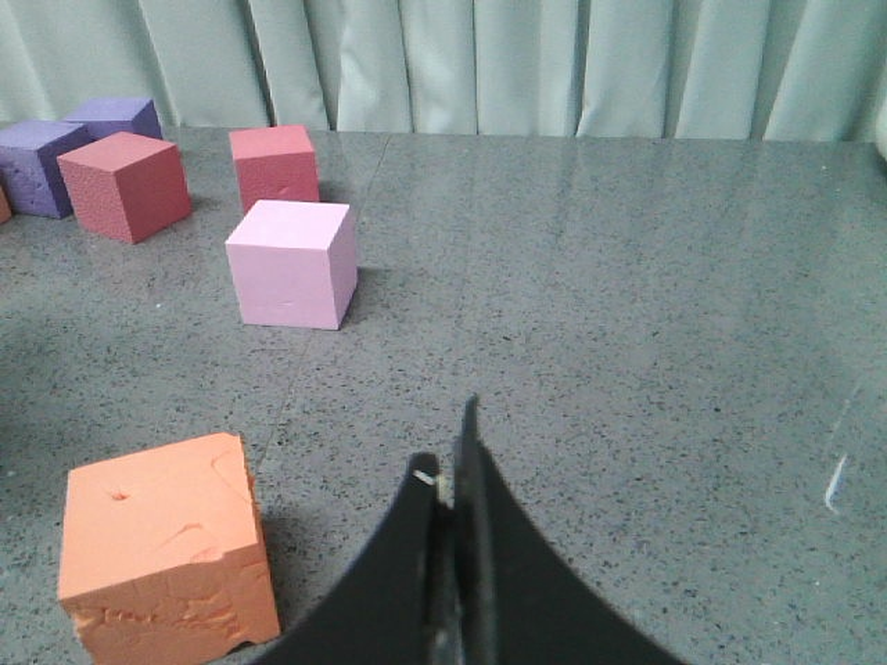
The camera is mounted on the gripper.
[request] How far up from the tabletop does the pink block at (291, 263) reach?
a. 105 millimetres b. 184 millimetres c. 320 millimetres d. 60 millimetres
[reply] d. 60 millimetres
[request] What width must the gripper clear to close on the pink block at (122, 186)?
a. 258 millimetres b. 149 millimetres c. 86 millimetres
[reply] c. 86 millimetres
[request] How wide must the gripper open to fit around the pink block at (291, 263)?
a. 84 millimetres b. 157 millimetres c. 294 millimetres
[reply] a. 84 millimetres
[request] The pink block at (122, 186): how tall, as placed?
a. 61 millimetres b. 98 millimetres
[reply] a. 61 millimetres
